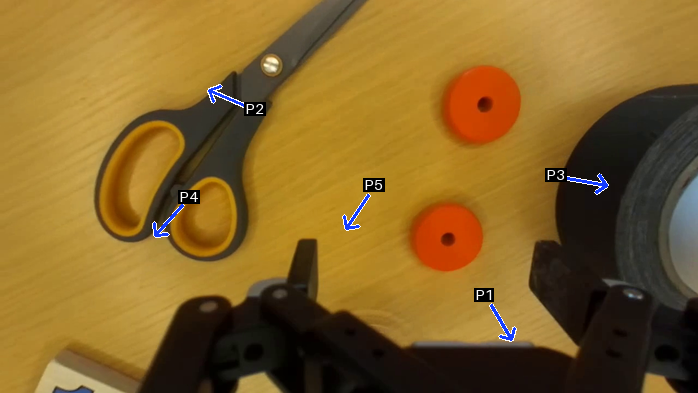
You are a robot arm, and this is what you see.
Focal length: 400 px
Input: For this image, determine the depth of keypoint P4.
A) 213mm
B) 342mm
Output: A)
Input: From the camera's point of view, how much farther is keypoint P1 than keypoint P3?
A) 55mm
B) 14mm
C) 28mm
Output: A)
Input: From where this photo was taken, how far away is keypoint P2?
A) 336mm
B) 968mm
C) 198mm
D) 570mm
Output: C)
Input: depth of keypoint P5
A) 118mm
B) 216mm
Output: B)
